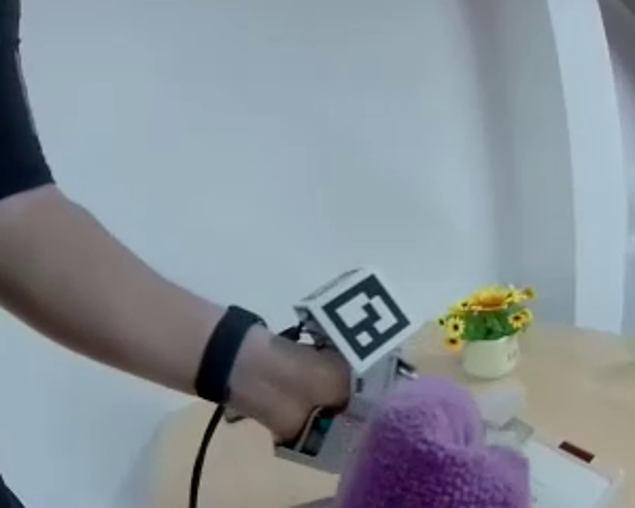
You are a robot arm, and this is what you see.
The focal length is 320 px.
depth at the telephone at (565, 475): 0.185 m.
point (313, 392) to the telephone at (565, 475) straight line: 0.249 m.
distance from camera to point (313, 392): 0.227 m.
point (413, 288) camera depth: 0.996 m.
